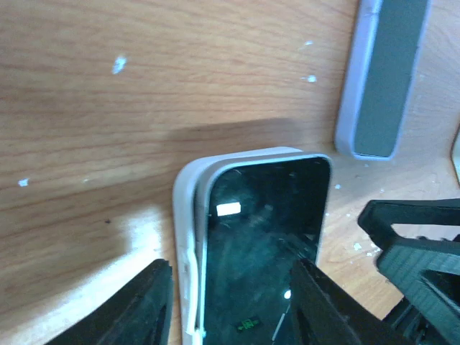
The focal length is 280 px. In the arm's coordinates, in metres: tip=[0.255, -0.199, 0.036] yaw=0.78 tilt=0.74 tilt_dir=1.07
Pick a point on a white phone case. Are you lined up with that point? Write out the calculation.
White phone case: at (185, 215)
Going straight down, the gripper lands at: (206, 259)
Error right in the picture ≈ -0.004 m
Error up in the picture ≈ 0.016 m
Picture right, in the arm's axes = (cos(yaw), sin(yaw)) = (cos(0.78), sin(0.78)) = (0.711, 0.703)
Picture up, in the arm's axes = (-sin(yaw), cos(yaw)) = (-0.703, 0.711)
Move = error right × picture right + error up × picture up = -0.004 × (0.711, 0.703) + 0.016 × (-0.703, 0.711) = (-0.014, 0.009) m
New position = tip + move = (0.255, -0.199) + (-0.014, 0.009) = (0.241, -0.190) m
Length of the move = √((-0.014)² + 0.009²) = 0.017 m
Lined up (within 0.02 m)? 0.017 < 0.02, so yes
